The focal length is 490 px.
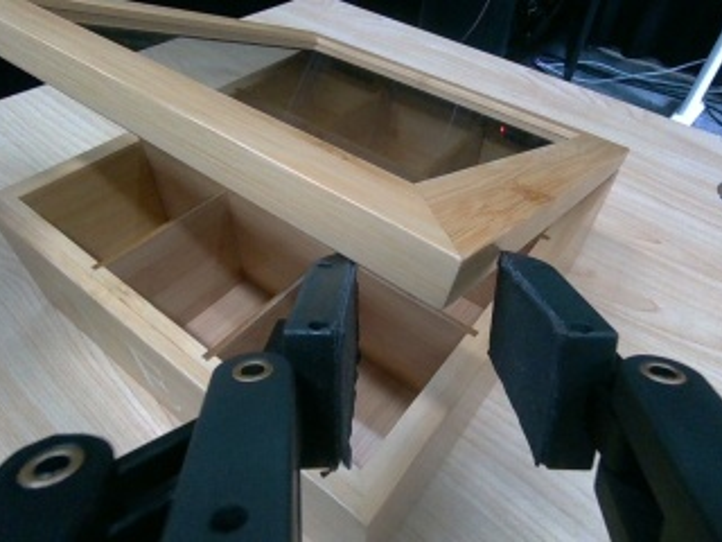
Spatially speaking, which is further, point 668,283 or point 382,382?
point 668,283

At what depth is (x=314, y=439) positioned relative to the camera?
0.076 m

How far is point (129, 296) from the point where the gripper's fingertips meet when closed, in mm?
132

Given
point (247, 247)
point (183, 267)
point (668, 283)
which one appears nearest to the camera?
point (183, 267)

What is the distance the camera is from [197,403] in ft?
0.609

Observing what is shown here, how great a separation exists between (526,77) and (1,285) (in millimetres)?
482

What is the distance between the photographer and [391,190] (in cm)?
10.7

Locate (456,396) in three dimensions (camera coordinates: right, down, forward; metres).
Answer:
(0.033, 0.043, 0.167)

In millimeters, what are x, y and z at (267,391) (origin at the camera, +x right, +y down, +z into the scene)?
(-12, 16, 64)

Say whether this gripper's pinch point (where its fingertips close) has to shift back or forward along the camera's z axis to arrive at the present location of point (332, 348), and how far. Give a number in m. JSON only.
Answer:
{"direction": "back", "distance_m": 0.040}

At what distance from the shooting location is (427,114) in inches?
12.32

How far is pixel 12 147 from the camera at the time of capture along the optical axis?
0.384 m

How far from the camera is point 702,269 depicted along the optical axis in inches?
12.37

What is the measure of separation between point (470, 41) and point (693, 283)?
1.397m

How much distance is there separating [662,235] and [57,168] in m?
0.376

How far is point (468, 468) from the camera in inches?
8.75

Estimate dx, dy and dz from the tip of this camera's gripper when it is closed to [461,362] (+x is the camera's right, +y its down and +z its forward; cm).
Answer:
(2.4, 2.5, 6.5)

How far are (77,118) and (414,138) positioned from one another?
0.289m

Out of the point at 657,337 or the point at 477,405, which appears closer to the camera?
the point at 477,405

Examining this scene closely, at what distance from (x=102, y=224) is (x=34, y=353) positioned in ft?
0.248

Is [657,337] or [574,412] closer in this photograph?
[574,412]

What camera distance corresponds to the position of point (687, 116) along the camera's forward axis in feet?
5.177

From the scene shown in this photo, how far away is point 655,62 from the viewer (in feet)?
6.190

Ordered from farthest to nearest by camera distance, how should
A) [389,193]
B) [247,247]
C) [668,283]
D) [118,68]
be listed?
[668,283], [247,247], [118,68], [389,193]

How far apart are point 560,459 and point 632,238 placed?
1.001 ft

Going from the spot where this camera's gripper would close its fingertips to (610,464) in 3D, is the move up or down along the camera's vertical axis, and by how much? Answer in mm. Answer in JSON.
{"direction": "down", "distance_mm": 19}

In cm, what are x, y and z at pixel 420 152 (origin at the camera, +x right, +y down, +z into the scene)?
(4.0, -7.9, 32.5)
